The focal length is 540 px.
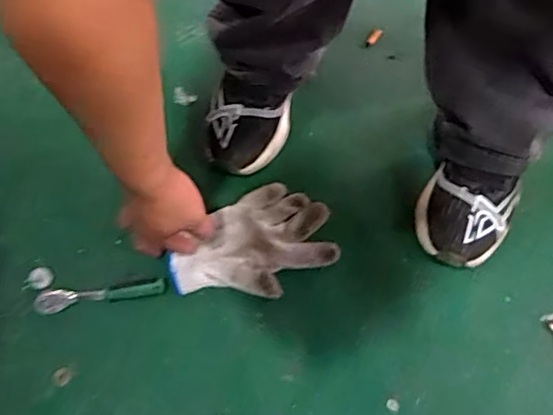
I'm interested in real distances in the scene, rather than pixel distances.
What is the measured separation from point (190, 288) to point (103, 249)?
0.420 feet

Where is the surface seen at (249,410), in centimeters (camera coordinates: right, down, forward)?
(-2.9, 21.7, 57.4)

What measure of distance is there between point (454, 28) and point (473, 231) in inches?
8.87

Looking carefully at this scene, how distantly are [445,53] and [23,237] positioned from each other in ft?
1.833

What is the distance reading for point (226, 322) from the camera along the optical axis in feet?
2.026

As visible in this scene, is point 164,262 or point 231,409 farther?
point 164,262

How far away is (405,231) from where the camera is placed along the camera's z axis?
0.671m

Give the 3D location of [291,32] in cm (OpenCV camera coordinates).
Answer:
(1.8, -21.1, 64.8)

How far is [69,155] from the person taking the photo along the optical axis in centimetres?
73.3

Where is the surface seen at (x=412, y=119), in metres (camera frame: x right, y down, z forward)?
(0.189, -0.122, 0.747)

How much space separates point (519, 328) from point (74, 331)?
512 millimetres

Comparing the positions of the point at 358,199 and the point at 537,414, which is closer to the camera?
the point at 537,414

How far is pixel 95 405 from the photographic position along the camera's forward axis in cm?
58.1

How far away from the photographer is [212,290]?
0.633 meters

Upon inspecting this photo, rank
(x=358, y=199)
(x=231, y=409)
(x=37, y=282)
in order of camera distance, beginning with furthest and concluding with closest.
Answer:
1. (x=358, y=199)
2. (x=37, y=282)
3. (x=231, y=409)

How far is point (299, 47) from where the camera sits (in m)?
0.649

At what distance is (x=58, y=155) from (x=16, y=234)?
0.397ft

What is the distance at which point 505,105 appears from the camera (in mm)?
582

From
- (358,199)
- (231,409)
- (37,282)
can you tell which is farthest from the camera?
(358,199)

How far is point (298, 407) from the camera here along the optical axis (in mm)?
578

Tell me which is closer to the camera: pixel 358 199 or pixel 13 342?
pixel 13 342

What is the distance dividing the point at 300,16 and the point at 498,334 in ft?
1.439

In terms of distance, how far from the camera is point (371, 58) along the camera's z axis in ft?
2.610
